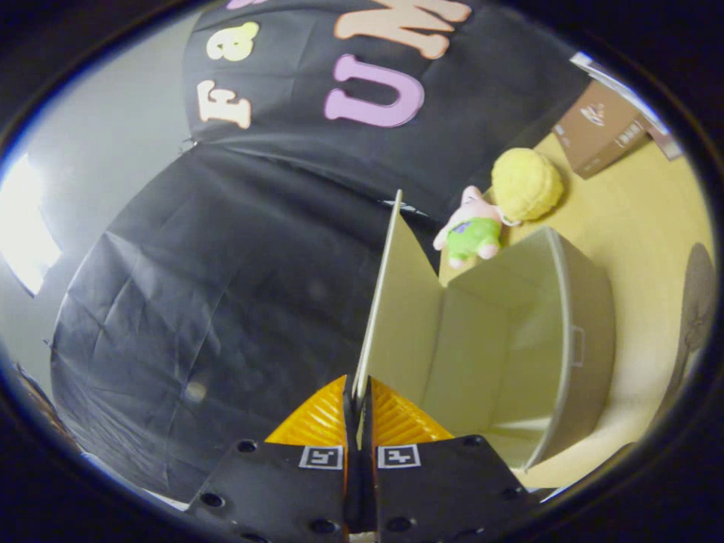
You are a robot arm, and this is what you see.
### Which of these two is further from the camera: point column 256, row 182, point column 458, row 165?
Probably point column 256, row 182.

### Let me check the distance from point column 387, row 144 to point column 256, row 182.
About 0.550m.

### What distance is point column 387, row 144 from the camera at?
Close to 0.787m.

### At what distance from the camera does point column 363, row 305 appear?
Approximately 0.766m.

### Say the depth of point column 160, row 250.
Somewhere near 0.679m.

### For this image, determine the depth of point column 297, row 453.
I'd estimate 0.058m.

### Depth to point column 529, row 184, please.
That's 0.351m.

